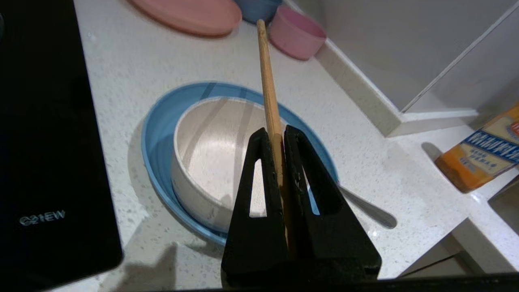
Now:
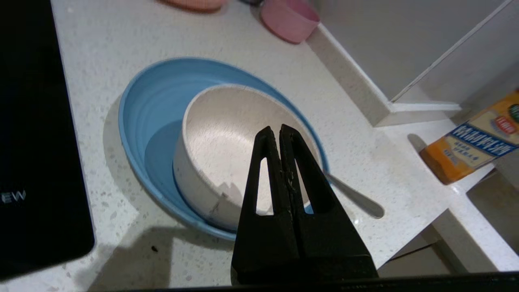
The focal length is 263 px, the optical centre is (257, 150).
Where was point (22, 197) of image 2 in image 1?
[62, 216]
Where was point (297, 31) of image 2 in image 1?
[305, 48]
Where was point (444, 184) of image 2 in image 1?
[463, 192]
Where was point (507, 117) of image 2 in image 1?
out of view
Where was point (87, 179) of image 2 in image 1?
[115, 198]
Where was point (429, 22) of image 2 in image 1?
[433, 33]
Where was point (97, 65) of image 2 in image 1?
[121, 94]
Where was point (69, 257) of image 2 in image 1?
[101, 269]
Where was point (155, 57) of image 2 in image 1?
[172, 84]
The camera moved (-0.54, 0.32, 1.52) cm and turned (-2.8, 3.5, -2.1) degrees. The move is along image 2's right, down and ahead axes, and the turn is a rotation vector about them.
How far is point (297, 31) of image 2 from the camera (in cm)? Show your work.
Same point in image 1: (305, 48)
Lens distortion: small
With the camera's turn undone = (305, 48) rotated by (2.8, -3.5, 2.1) degrees = (293, 36)
Shift in y = 36 - 31 = 5 px, too small to triangulate
Depth: about 50.3 cm
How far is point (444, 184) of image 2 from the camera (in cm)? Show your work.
Same point in image 1: (463, 192)
Lens distortion: small
With the camera's turn undone = (463, 192) rotated by (2.8, -3.5, 2.1) degrees = (436, 184)
Shift in x = 436 - 444 = -8 px, too small to triangulate
Depth: about 48.5 cm
